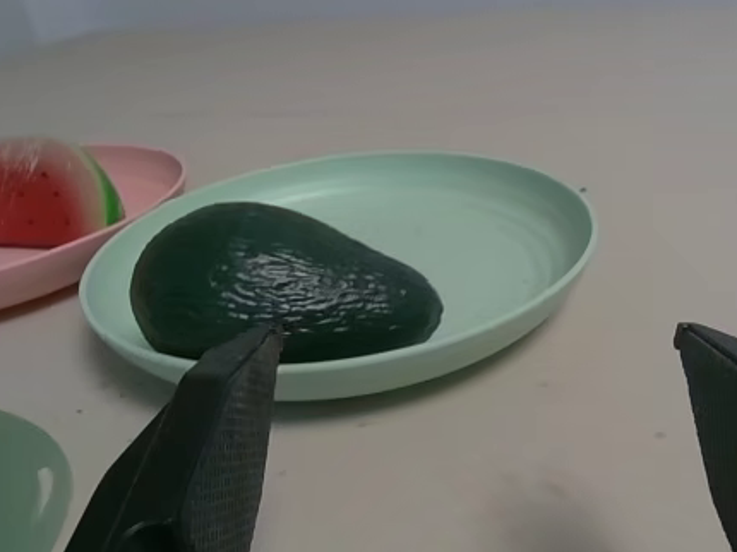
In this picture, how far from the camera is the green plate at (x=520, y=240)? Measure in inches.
11.6 in
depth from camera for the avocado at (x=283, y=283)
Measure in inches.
8.3 in
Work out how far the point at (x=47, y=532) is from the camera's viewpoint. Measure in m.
0.180 m
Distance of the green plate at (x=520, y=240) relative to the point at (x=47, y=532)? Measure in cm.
20.6 cm
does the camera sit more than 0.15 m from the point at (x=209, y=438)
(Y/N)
N
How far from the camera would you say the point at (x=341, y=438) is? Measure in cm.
20.5 cm
